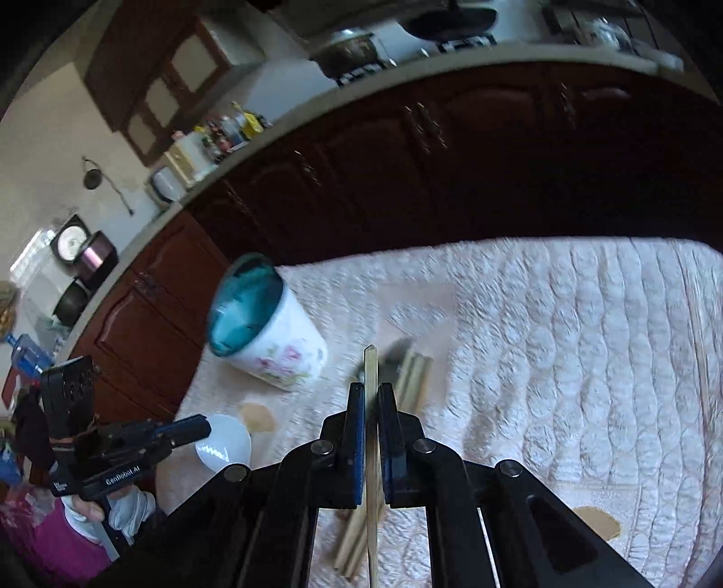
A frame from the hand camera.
How far does pixel (168, 224) lie from the point of view of this shot?
~105.3 cm

Measure how far pixel (340, 257) and pixel (272, 91) are from each other.
~101.8 cm

Work out how far pixel (265, 156) is from the camera's viewpoint.
~82.6 cm

